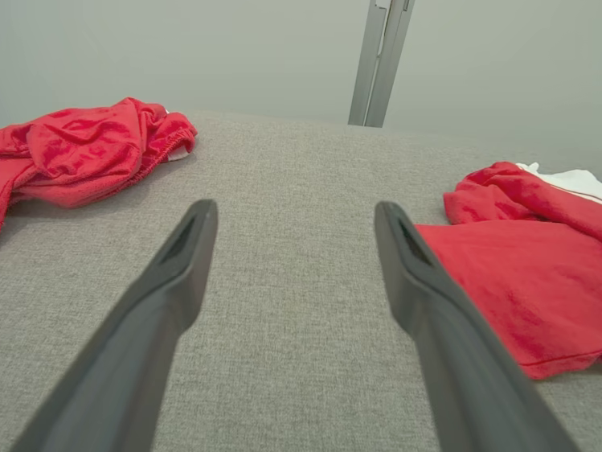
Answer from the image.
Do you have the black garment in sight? nope
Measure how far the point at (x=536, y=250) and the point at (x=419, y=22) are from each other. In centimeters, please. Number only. 57.2
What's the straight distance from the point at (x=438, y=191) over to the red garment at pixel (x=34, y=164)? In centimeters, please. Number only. 32.5
